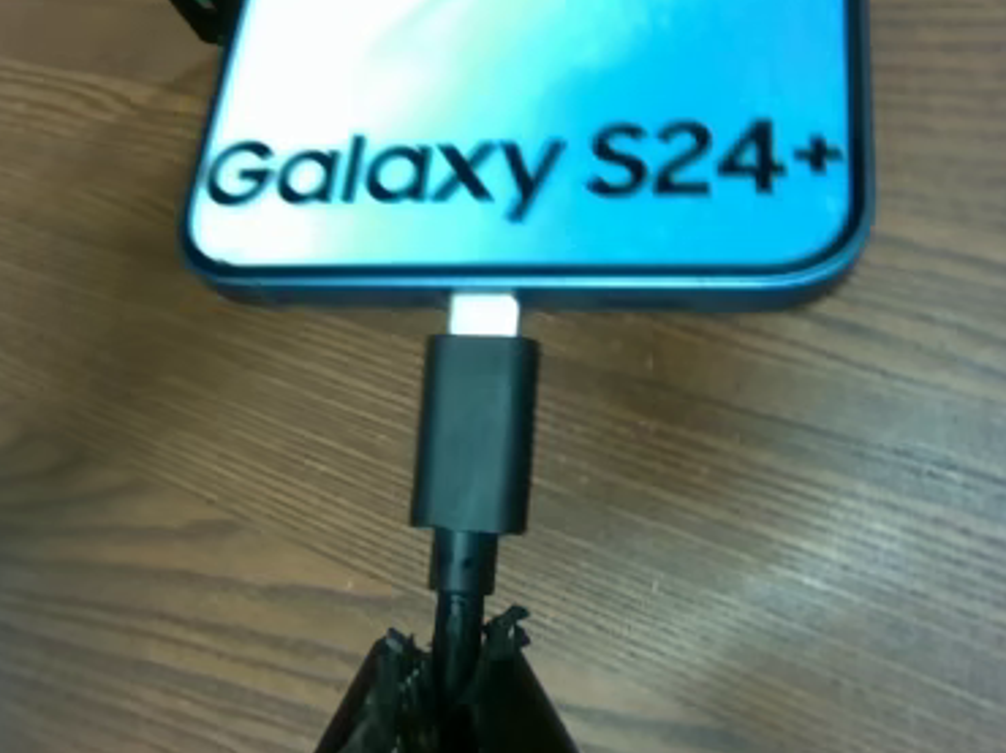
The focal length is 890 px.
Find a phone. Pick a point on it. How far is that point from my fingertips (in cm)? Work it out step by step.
Where the fingertips would meet: at (468, 687), depth ~ 9.5 cm
Phone: at (542, 104), depth ~ 9.3 cm
Forward = object depth - fingertip depth = 9.3 - 9.5 = -0.2 cm
Right of the fingertips ~ 0.8 cm
Down from the fingertips ~ -6.2 cm
Distance = sqrt(forward**2 + right**2 + down**2) = sqrt((-0.2)**2 + 0.8**2 + (-6.2)**2) = 6.3 cm
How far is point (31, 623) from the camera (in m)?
0.335
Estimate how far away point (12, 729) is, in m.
0.324
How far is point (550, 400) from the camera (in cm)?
29.1
